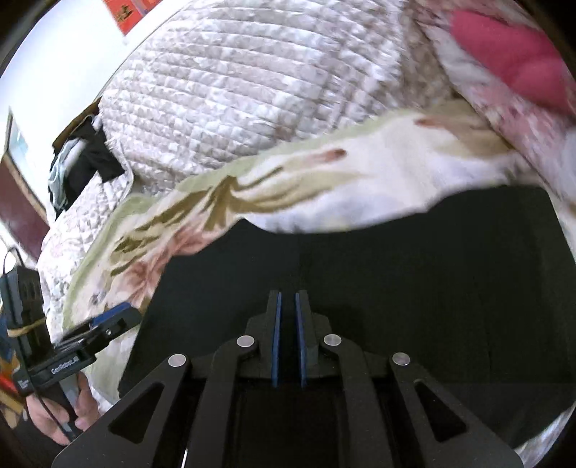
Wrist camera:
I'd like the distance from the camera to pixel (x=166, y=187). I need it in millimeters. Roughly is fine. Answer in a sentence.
The camera is separated from pixel (x=166, y=187) by 562 millimeters.
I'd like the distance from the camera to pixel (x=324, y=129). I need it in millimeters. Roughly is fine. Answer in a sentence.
The camera is separated from pixel (x=324, y=129) by 408 millimeters.
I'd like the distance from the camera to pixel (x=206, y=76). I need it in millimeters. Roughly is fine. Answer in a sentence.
The camera is separated from pixel (x=206, y=76) by 377 millimeters.
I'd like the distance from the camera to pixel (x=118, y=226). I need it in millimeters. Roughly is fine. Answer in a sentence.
The camera is separated from pixel (x=118, y=226) by 456 millimeters.
